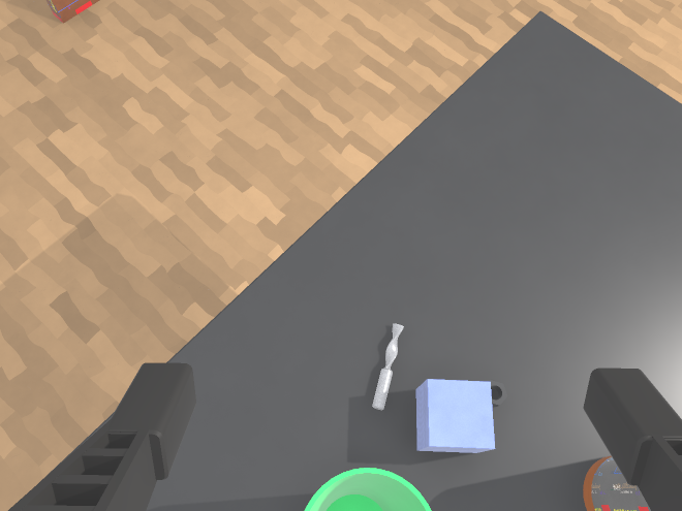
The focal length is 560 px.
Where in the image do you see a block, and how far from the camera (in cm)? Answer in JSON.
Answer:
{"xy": [455, 416], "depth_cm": 43.3}

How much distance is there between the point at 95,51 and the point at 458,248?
142.6 centimetres

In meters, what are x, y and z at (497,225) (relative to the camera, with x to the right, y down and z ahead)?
(0.156, -0.030, 0.557)

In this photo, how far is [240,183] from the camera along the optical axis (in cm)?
143.7

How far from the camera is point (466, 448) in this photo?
1.411 feet

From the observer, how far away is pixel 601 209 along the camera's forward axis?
57.1 centimetres

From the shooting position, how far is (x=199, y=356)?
49.0cm

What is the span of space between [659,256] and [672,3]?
164.2cm

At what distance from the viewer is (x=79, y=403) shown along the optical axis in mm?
1208

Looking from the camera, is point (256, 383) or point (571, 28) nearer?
point (256, 383)

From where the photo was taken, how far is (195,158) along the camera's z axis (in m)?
1.46

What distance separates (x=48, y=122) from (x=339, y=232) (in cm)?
125.3

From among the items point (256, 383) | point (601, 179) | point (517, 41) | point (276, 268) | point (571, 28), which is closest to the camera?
point (256, 383)

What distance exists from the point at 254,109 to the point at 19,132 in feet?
2.00

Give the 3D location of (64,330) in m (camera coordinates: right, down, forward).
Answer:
(-0.623, 0.170, 1.266)

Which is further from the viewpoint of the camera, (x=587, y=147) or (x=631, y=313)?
(x=587, y=147)

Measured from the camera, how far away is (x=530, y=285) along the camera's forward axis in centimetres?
53.4

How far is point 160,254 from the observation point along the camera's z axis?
1.35 meters
